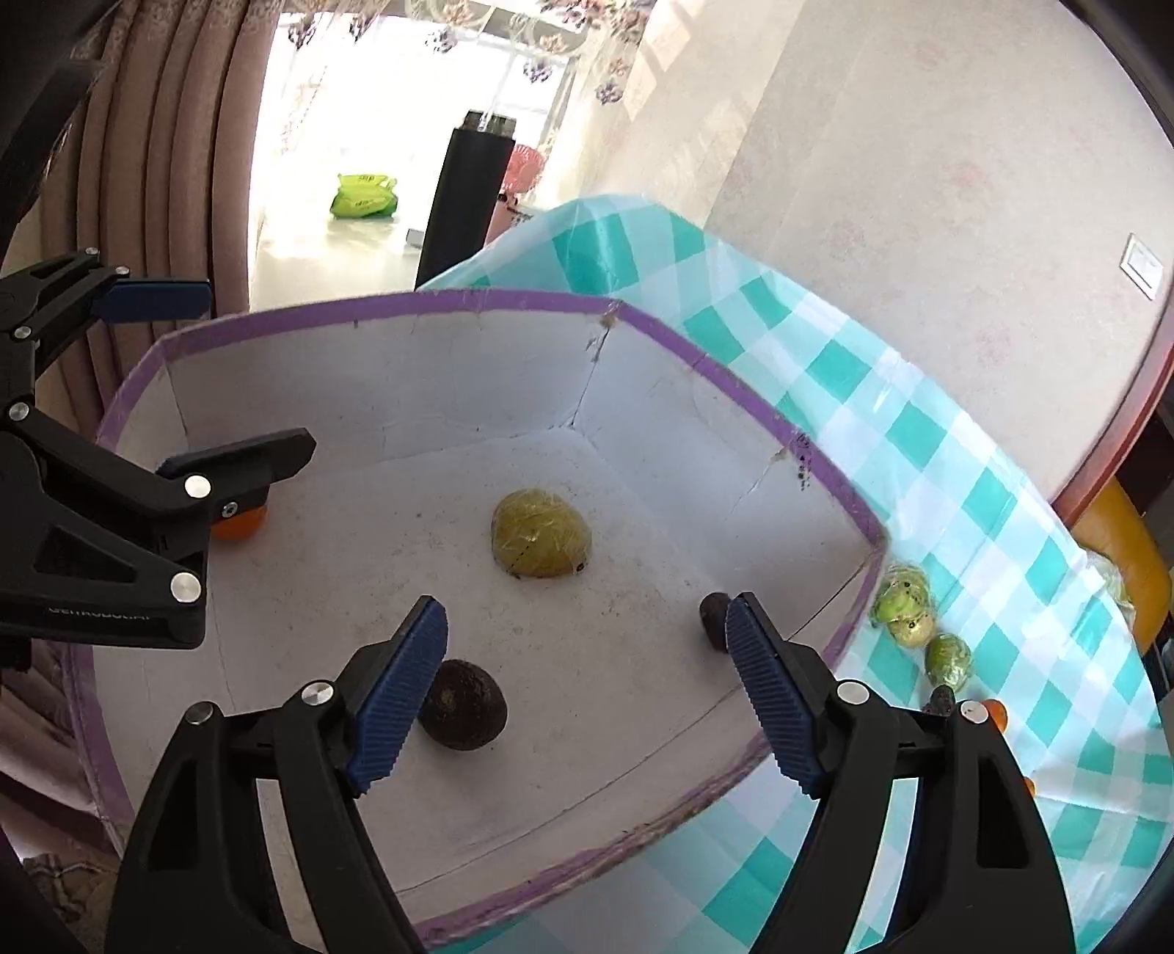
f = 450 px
closer to camera: the yellow-green fruit at <540, 534> or the dark wrinkled fruit at <462, 713>?
Answer:
The dark wrinkled fruit is closer to the camera.
How broad is the yellow-green fruit at <540, 534>? Round it.
Answer:
The yellow-green fruit at <540, 534>: about 2 in.
Distance between the yellow-green fruit at <540, 534> and the dark wrinkled fruit at <462, 713> please
Round it.
Answer:
Just about 4 in.
